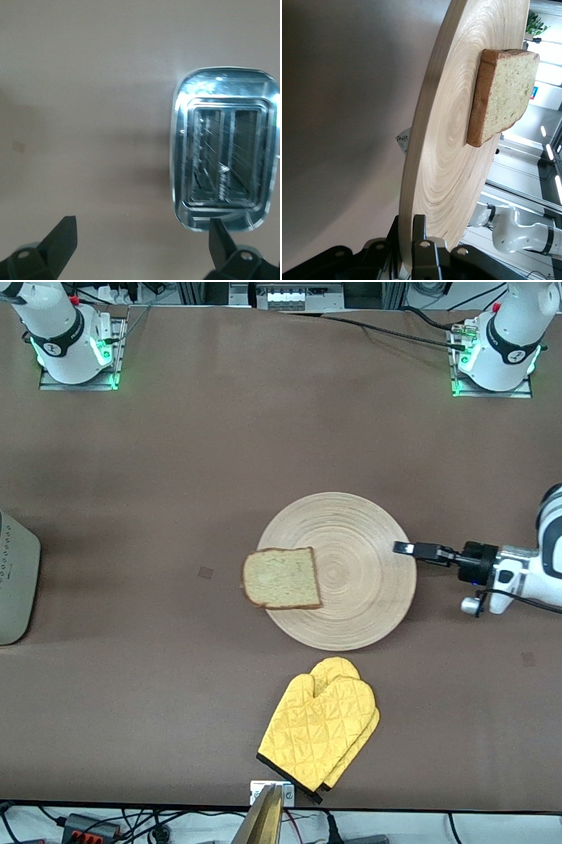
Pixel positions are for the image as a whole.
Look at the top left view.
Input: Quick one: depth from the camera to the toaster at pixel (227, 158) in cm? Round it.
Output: Around 32 cm.
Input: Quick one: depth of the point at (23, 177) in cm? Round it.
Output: Around 56 cm.
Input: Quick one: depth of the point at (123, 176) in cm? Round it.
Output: Around 53 cm.
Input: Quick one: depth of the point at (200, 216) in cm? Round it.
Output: Around 34 cm.
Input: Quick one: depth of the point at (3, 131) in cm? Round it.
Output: Around 55 cm.
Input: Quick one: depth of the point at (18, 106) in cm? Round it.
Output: Around 53 cm.
